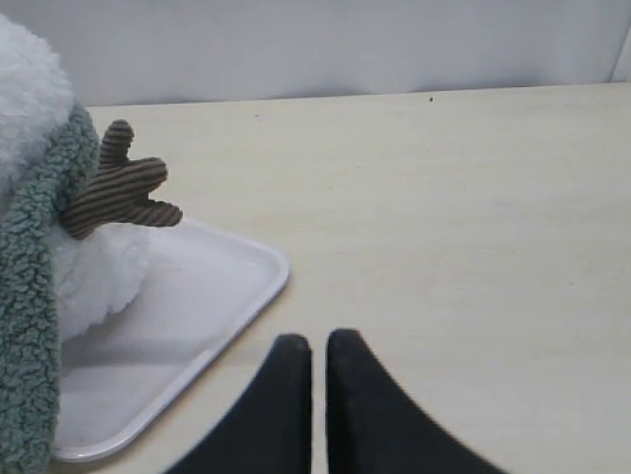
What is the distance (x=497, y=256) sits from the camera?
449 millimetres

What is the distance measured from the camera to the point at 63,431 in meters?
0.325

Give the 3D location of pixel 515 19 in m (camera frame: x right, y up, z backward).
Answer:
(0.199, 0.217, -0.640)

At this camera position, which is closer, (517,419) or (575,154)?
(517,419)

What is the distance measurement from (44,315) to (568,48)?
1.912ft

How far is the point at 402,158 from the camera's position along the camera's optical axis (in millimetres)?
570

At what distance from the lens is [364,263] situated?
44.4 centimetres

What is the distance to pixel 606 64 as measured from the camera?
677 mm

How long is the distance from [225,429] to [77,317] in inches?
11.82

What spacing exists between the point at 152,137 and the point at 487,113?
1.100ft

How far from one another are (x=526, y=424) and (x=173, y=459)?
0.181 meters

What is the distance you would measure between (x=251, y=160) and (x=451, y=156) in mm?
180

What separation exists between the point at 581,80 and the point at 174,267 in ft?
1.613

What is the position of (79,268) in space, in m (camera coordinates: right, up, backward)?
(-0.130, -0.017, -0.345)

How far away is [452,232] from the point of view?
474 mm

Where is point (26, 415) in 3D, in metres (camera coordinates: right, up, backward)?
(-0.123, -0.076, -0.266)

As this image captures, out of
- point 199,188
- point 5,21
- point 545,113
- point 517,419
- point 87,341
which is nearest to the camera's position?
point 5,21

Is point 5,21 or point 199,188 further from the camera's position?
point 199,188

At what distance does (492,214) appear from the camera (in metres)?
0.493

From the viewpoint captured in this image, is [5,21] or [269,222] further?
[269,222]

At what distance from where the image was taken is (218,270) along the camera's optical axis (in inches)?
17.10

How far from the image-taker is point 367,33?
0.642 m

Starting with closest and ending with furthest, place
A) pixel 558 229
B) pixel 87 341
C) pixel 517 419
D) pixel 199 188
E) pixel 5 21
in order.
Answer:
pixel 5 21 < pixel 517 419 < pixel 87 341 < pixel 558 229 < pixel 199 188
